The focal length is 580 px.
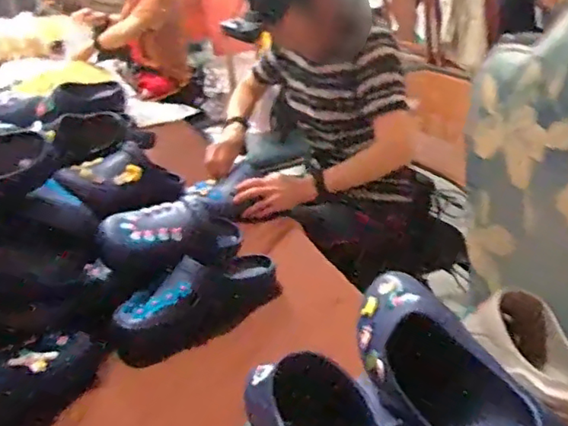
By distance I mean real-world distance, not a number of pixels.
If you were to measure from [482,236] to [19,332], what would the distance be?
632 mm

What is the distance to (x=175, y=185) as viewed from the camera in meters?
1.25

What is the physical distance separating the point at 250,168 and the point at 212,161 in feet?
0.44

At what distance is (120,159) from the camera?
122.5 centimetres

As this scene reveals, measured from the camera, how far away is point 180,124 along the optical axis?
6.573ft

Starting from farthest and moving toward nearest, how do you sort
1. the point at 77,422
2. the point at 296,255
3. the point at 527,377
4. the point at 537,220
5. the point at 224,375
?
the point at 296,255 > the point at 224,375 > the point at 77,422 > the point at 537,220 > the point at 527,377

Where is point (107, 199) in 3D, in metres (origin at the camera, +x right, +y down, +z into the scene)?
(-0.327, -0.025, 1.081)

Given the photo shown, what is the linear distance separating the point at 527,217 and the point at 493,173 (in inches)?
3.35

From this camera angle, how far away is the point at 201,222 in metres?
1.01

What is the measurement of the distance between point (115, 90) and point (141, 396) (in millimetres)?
969

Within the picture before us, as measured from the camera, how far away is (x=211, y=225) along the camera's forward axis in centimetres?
102.7

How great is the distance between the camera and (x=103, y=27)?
8.466 ft

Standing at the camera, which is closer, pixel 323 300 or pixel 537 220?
pixel 537 220

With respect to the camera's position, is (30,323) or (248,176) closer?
(30,323)

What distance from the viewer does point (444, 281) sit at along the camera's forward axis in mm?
1363

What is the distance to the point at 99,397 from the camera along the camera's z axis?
806 mm

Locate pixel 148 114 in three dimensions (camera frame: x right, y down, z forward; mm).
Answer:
(-448, -325, 1924)

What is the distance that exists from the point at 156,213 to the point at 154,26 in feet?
5.97

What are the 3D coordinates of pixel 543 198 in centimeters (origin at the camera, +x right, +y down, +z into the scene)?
(27.3, -1.5, 61.4)

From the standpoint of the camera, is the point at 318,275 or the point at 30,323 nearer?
the point at 30,323

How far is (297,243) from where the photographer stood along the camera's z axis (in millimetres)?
1068

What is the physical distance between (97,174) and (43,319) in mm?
417

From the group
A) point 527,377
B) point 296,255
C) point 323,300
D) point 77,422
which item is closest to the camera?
point 527,377
